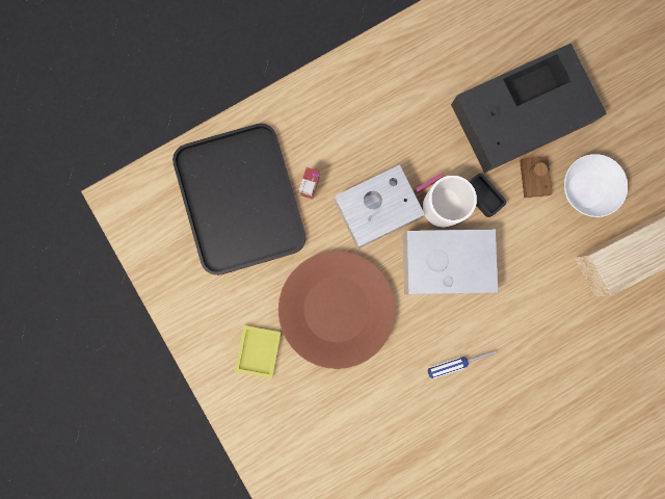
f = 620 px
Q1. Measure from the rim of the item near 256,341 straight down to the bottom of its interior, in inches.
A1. about 0.3 in

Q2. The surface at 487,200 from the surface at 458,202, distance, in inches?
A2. about 1.9 in

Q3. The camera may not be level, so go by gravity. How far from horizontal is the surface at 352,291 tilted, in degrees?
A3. about 0 degrees

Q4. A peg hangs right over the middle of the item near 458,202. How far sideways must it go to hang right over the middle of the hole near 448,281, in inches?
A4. about 5.1 in

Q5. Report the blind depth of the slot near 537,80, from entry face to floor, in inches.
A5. about 1.9 in

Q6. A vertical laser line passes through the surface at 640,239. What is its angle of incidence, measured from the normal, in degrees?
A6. about 0 degrees

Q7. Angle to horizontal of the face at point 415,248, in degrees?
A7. about 0 degrees

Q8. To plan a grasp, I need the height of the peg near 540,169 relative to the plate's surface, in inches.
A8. about 1.1 in

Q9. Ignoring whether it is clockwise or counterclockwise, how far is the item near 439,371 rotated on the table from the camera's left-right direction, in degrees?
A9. about 18 degrees

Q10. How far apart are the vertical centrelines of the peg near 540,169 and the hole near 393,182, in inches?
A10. about 9.7 in

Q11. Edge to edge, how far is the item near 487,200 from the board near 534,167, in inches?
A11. about 1.5 in

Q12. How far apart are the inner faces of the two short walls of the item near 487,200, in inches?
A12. about 2.4 in

